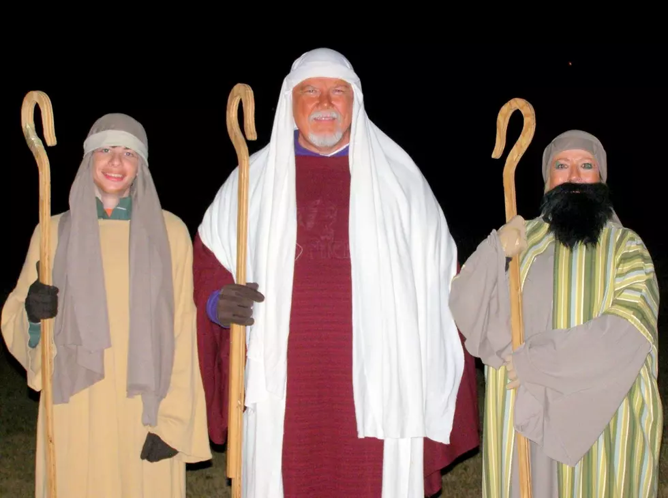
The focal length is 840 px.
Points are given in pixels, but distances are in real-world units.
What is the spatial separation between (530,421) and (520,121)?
10674 millimetres

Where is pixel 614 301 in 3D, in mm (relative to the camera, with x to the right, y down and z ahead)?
(1113, 207, 3340)

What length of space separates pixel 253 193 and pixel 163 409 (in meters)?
0.98

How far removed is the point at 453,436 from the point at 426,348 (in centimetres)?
42

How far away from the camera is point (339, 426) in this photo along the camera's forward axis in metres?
3.55

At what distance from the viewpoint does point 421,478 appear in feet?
11.4

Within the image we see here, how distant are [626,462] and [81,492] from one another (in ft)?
7.26

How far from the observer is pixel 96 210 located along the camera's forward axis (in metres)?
3.45

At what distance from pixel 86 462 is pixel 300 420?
888 mm

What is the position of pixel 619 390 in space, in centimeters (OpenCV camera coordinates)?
(112, 56, 331)

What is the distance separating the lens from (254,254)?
3.54m

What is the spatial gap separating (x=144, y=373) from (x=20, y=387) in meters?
5.02

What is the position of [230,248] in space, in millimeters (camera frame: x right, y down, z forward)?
(-444, -1, 3598)

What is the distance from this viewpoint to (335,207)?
3.61m

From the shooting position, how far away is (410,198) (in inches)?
140

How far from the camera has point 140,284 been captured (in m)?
3.39

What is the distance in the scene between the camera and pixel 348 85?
11.9 ft

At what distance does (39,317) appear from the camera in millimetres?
3307
